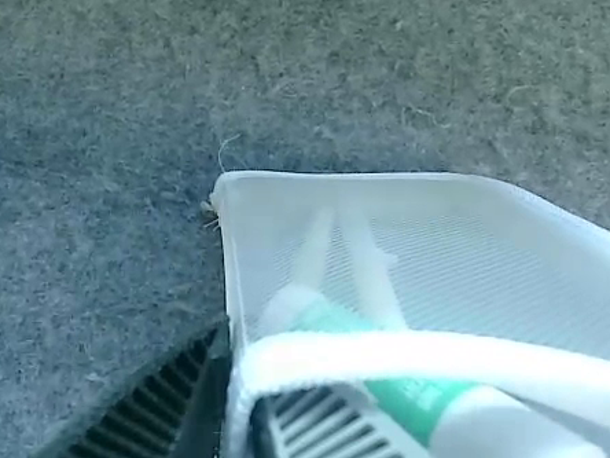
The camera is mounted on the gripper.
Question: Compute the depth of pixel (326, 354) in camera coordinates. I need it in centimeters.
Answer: Roughly 11.1 centimeters from the viewpoint.

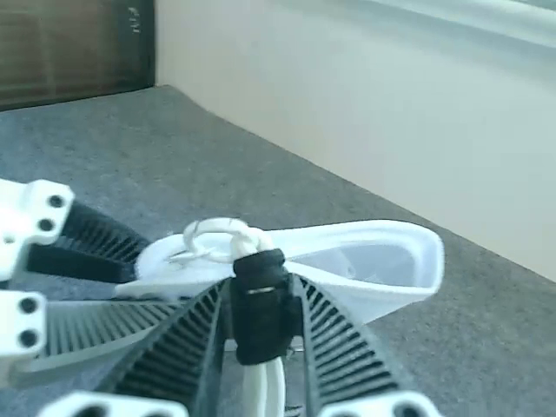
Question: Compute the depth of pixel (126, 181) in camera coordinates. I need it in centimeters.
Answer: Roughly 56.0 centimeters from the viewpoint.

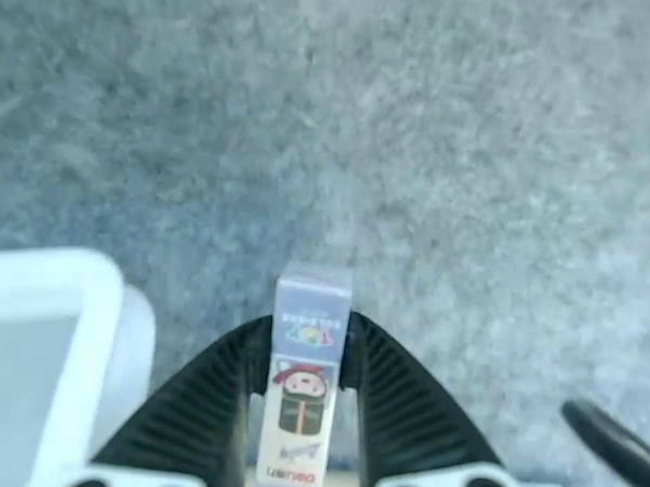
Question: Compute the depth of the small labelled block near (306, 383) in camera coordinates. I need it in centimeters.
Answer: Roughly 11.8 centimeters from the viewpoint.

